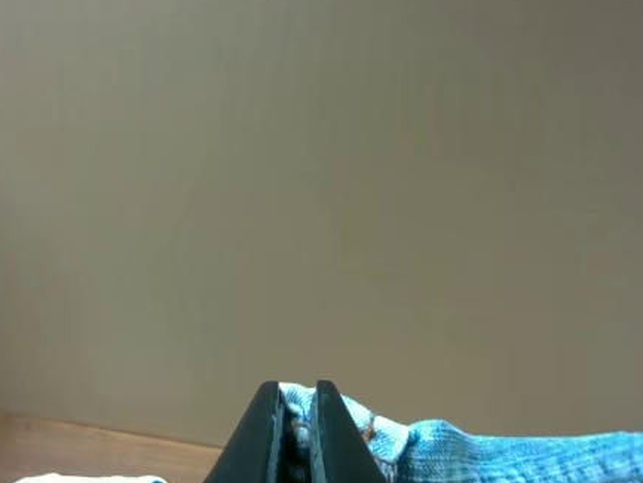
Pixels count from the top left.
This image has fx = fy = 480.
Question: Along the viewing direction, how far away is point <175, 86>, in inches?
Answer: About 21.3 in.

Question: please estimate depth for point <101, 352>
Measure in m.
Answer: Close to 0.718 m.

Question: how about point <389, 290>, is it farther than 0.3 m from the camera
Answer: yes

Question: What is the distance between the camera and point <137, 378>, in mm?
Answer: Its depth is about 736 mm.

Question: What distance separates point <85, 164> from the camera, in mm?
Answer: It's about 584 mm away.

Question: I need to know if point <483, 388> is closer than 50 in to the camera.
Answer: yes

